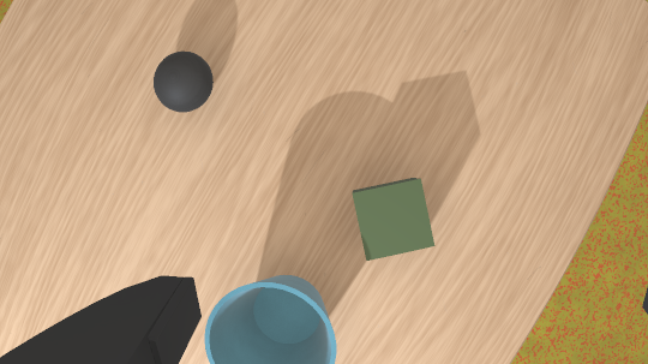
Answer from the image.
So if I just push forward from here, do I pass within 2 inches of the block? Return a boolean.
False
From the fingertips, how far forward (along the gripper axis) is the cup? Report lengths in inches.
7.8 inches
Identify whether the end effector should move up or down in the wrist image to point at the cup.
Down
